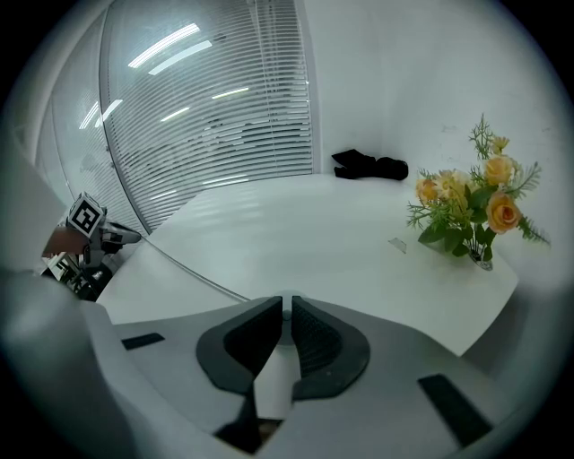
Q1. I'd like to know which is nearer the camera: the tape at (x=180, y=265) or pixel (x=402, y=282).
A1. pixel (x=402, y=282)

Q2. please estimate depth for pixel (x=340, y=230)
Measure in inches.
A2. 8.2 inches

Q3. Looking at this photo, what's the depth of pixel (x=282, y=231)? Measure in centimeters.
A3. 22.3 centimeters

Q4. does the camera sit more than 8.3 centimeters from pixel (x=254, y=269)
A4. yes

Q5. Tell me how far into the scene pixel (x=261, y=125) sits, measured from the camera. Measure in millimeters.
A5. 430 millimeters

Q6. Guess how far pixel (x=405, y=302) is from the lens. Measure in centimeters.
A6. 10.1 centimeters

